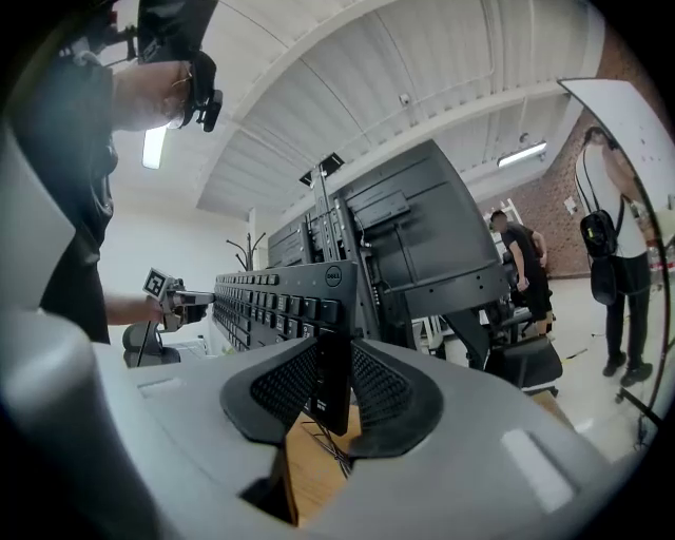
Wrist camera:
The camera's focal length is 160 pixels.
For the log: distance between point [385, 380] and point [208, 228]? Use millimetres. 2610
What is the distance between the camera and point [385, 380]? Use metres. 0.072
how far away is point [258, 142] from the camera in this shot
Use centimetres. 142.3
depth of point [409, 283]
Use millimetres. 517
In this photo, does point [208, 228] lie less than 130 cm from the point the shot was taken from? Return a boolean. False
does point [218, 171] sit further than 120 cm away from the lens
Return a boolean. True
